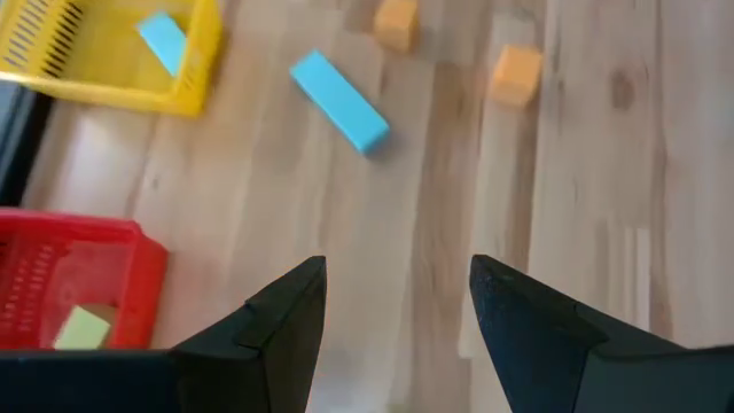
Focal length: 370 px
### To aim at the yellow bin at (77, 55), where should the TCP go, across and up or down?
26.6 centimetres left; 7.3 centimetres up

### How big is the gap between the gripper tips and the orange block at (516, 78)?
22.3 centimetres

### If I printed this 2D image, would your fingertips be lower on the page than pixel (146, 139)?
yes

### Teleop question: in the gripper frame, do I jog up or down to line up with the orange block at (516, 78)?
up

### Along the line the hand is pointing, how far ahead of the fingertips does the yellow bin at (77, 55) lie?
24.9 centimetres

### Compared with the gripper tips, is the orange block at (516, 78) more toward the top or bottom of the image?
top

